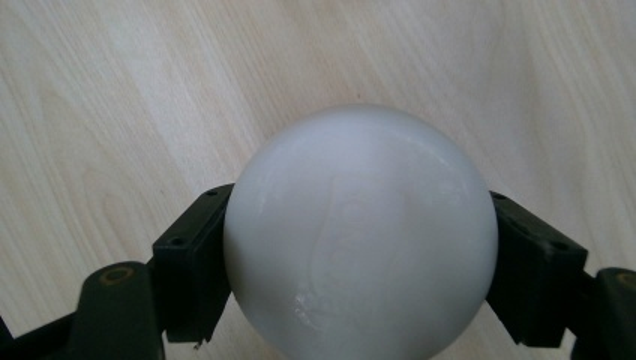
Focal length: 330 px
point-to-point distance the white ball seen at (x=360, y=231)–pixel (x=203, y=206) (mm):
41
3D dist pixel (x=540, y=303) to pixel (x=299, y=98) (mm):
106
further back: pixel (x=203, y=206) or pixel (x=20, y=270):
pixel (x=20, y=270)
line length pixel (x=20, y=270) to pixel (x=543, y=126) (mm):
237
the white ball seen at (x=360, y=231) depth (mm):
66
